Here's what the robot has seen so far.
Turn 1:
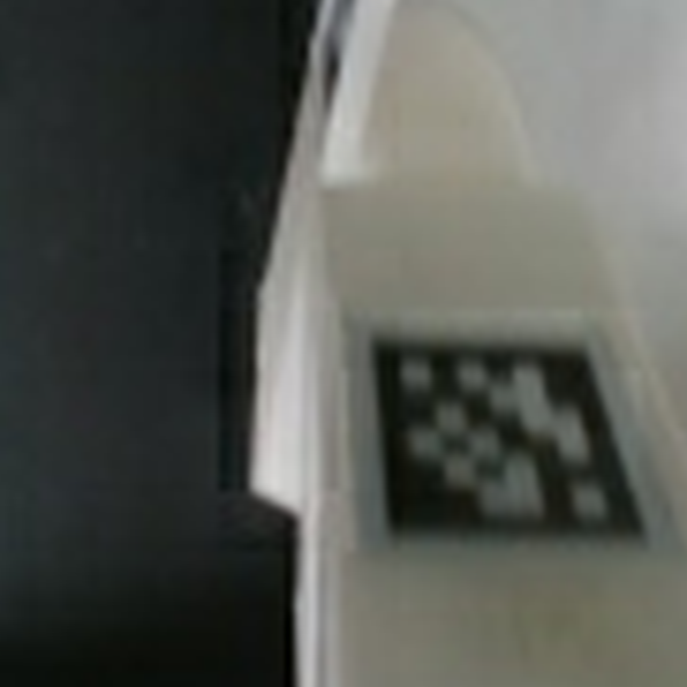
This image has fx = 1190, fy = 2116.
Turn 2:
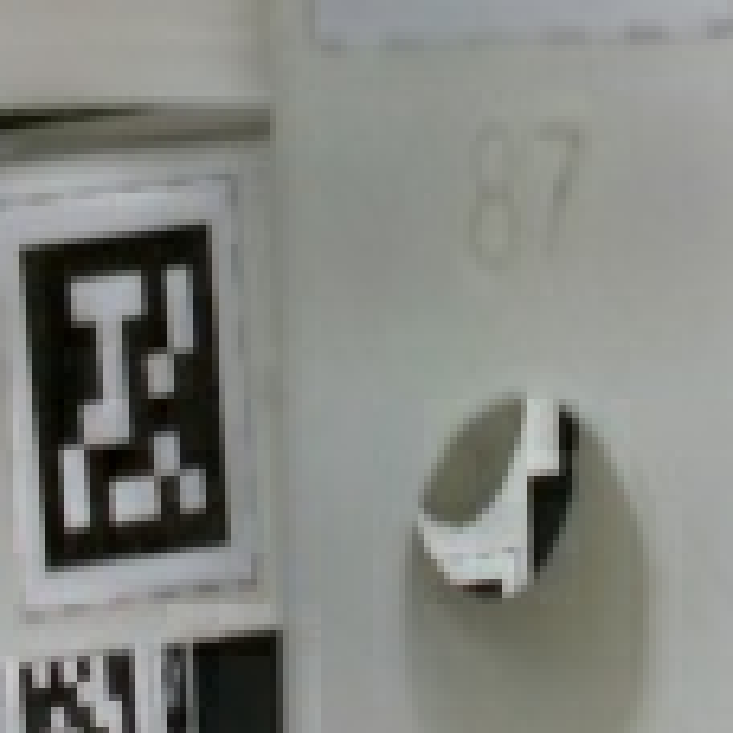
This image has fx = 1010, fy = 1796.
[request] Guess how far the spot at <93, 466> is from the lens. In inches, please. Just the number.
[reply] 4.6
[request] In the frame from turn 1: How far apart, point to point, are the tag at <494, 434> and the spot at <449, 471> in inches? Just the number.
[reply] 0.2
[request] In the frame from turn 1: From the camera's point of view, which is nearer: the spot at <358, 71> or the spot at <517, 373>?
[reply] spot at <517, 373>
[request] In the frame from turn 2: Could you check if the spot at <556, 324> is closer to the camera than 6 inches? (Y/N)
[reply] Y
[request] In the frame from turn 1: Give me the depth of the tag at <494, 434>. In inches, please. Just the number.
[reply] 3.8
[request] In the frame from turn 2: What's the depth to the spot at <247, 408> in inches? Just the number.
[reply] 4.5
